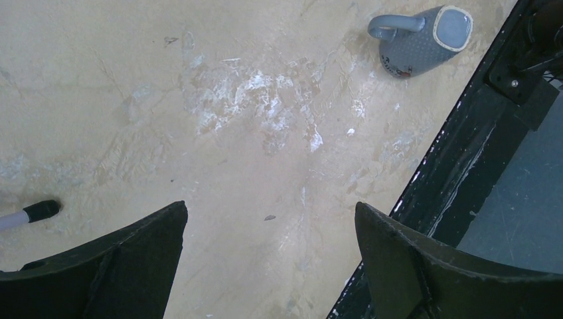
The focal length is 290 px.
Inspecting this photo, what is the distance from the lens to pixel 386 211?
1.263 feet

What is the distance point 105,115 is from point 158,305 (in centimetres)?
27.6

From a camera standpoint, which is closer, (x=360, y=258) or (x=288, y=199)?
(x=288, y=199)

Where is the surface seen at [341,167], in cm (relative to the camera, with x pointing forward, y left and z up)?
(36.7, -7.1, -0.7)

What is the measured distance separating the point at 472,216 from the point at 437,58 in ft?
0.780

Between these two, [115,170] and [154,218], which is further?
[115,170]

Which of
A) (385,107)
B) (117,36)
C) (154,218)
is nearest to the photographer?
(154,218)

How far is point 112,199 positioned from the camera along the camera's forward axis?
326mm

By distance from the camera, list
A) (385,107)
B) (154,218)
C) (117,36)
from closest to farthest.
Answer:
1. (154,218)
2. (117,36)
3. (385,107)

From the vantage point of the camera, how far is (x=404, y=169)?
382 mm

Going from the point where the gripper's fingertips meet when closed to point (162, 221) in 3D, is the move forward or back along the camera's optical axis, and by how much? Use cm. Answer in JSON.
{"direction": "back", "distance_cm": 3.2}

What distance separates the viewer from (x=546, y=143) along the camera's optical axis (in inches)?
15.93

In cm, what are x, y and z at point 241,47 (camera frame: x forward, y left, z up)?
(33.1, 5.1, 13.3)

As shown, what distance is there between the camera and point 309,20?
13.41 inches

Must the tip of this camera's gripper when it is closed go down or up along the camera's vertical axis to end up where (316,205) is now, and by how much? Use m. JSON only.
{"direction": "down", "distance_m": 0.031}

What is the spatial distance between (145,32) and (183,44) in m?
0.042

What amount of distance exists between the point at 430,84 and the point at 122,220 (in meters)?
0.421

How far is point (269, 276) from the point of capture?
1.208 ft

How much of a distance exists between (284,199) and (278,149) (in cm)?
6.2

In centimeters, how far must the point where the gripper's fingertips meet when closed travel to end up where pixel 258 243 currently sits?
22.8

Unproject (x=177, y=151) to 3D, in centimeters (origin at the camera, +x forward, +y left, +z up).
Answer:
(33.2, 12.7, 1.3)

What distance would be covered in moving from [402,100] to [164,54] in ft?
0.970

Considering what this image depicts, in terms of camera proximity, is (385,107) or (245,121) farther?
(385,107)

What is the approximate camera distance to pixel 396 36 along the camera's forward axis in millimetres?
318

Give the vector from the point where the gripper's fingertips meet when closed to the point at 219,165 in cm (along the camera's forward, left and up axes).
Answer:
(19.4, 7.2, 2.0)

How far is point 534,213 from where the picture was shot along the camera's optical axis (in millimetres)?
415

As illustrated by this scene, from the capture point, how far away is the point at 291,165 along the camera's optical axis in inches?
14.03
